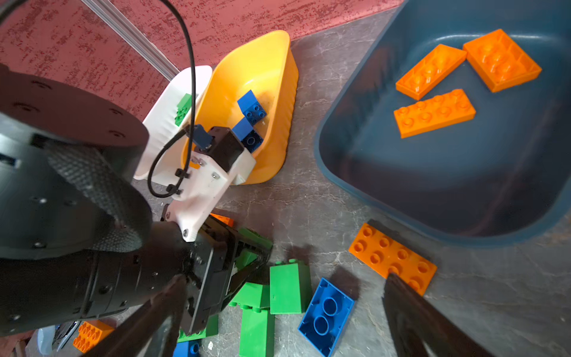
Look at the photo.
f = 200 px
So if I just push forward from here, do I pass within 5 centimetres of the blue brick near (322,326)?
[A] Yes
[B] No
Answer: B
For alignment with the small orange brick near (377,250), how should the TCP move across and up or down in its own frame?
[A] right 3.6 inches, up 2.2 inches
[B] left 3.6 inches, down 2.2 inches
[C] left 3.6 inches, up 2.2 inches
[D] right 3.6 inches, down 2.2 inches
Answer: D
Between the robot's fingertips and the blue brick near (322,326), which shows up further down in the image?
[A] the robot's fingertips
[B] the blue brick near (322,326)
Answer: B
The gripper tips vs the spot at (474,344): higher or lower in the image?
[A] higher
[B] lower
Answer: A
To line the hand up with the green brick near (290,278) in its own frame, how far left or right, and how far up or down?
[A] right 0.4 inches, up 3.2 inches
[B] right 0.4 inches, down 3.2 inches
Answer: B
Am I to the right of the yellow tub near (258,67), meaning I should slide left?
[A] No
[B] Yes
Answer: B
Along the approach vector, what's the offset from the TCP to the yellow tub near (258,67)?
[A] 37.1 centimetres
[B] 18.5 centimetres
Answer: A
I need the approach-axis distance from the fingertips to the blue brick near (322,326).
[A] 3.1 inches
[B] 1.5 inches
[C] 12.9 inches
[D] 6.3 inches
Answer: B
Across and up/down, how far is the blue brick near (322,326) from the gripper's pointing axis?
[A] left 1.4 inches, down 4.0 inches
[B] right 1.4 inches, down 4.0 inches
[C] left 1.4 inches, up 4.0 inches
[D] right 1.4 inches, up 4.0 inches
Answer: B
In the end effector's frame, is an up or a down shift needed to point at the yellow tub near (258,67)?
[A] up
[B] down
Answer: A
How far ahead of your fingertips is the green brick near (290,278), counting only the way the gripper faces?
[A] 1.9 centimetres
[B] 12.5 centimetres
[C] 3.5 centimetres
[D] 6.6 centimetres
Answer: D
